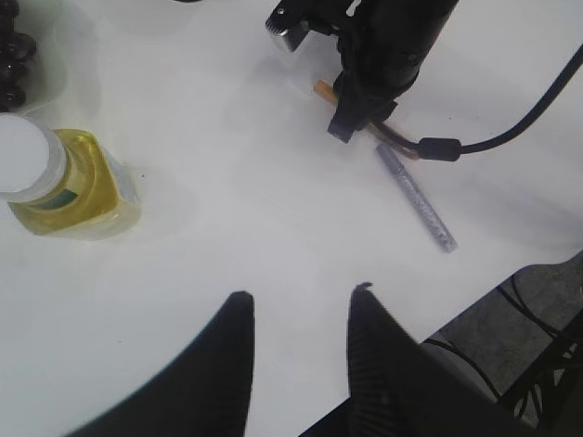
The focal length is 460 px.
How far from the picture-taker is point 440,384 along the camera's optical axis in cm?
7.7

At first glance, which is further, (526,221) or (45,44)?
(526,221)

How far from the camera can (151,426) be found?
6.5 cm

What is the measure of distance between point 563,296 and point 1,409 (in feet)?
4.28

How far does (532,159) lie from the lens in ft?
1.62

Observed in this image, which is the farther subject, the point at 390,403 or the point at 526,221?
the point at 526,221

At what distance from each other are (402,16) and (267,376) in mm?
320

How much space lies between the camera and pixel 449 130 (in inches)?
18.81

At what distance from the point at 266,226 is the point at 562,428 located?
0.37m

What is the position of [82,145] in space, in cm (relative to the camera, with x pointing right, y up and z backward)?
(-12.8, 4.5, -28.0)

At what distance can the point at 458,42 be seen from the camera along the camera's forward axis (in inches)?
19.20

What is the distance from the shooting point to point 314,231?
443 millimetres

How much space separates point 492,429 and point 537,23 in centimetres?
56.5

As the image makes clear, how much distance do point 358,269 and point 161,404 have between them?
0.39m

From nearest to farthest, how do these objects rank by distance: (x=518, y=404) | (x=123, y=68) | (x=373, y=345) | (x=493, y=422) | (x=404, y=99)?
(x=493, y=422), (x=373, y=345), (x=123, y=68), (x=404, y=99), (x=518, y=404)

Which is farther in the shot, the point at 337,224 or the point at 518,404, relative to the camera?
the point at 518,404

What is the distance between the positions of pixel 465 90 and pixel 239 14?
249 mm

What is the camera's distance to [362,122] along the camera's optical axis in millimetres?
389

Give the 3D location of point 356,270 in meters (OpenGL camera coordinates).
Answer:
(0.063, -0.051, -0.448)

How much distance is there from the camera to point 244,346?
0.334 ft

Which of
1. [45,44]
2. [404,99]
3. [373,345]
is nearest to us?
[373,345]

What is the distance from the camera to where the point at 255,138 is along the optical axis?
0.44m

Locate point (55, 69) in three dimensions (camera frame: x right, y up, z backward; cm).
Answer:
(-19.0, 12.0, -36.8)
